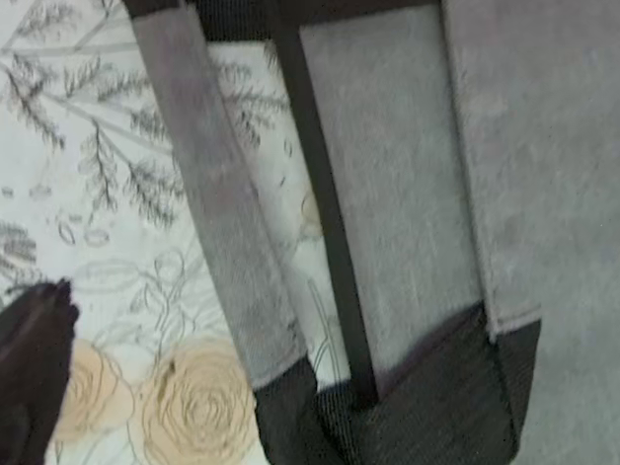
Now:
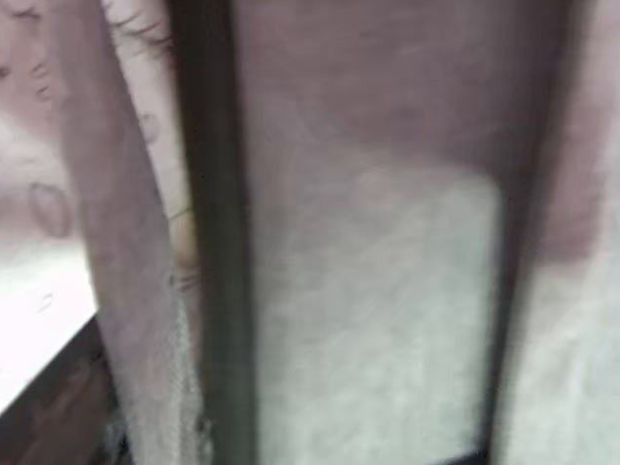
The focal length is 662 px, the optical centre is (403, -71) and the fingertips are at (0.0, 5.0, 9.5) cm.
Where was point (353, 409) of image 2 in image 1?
[401, 263]
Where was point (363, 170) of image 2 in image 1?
[372, 124]
